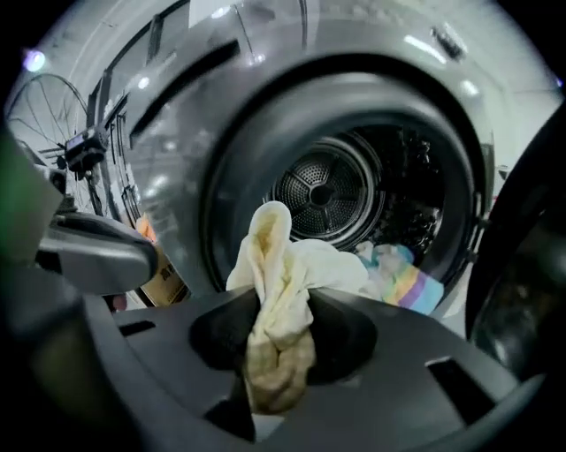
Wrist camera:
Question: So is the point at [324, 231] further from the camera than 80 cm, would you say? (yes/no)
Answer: no

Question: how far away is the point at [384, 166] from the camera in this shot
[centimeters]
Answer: 45.7 cm

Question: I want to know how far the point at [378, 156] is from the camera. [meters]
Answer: 0.452 m

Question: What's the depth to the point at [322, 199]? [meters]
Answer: 0.582 m

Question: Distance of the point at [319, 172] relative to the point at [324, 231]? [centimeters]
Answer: 27.5 cm

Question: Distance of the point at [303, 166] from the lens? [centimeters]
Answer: 54.5 cm

